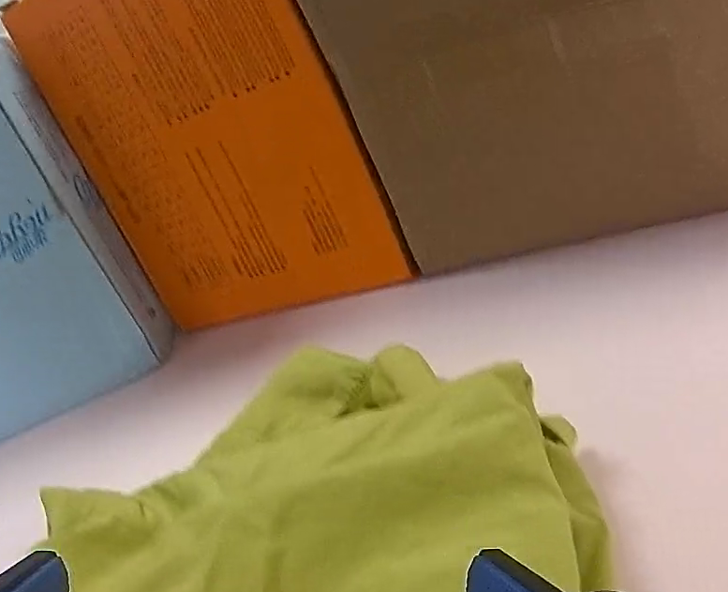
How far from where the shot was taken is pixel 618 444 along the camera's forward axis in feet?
0.863

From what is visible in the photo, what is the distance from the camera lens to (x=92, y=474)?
1.308 ft

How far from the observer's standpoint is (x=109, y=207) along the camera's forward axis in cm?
46.7

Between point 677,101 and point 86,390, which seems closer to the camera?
point 677,101

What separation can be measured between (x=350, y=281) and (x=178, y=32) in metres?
0.193

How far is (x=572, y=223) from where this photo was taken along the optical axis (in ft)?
1.336

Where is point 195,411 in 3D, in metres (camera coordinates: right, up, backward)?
(-0.102, -0.069, -0.416)

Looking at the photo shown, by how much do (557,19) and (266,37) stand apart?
6.39 inches

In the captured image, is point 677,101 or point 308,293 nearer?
point 677,101

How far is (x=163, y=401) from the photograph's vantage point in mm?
441

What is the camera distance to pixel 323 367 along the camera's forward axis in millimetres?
325

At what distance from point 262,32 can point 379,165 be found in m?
0.103

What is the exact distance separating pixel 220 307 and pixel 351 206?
0.419 feet

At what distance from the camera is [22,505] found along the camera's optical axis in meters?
0.403

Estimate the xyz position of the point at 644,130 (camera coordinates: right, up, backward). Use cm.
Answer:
(15.6, 9.4, -36.4)

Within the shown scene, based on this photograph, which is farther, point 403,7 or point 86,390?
point 86,390

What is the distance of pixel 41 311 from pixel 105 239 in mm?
68

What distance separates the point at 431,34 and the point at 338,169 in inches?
4.14

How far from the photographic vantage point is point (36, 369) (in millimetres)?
467

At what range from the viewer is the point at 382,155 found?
40.6 cm

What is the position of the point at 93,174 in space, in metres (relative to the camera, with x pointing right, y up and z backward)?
(-0.182, 0.087, -0.455)
